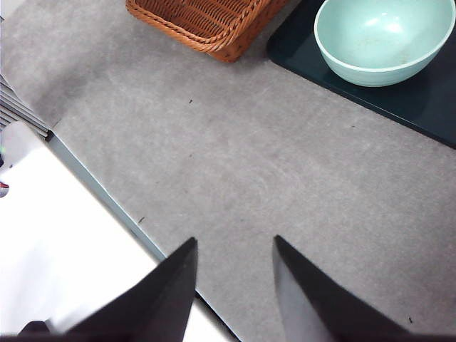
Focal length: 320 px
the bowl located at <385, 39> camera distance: 34.2 cm
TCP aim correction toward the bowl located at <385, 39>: Right by 16.0 cm, up by 7.7 cm
